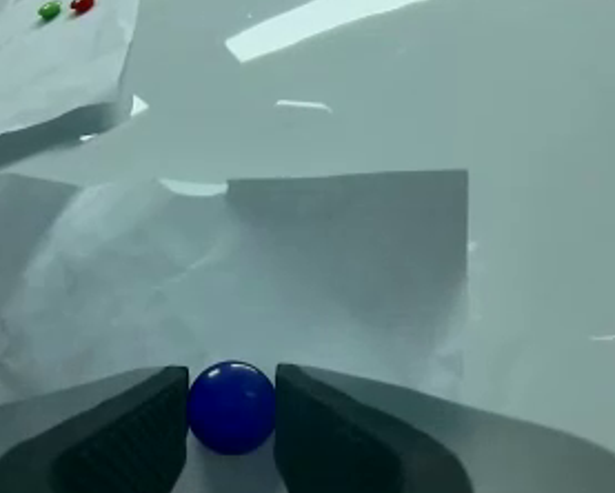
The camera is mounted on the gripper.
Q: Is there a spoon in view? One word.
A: No
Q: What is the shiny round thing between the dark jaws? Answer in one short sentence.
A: It is a small blue ball.
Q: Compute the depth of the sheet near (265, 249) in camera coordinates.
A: Estimated at 12.8 cm.
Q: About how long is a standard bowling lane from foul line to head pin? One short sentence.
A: It is about 18.3 metres (60 feet) long.
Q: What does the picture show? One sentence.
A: A gripper holds a small, shiny blue ball above a pale, glossy surface with paper on it, and small green and red items lie in the top left corner.
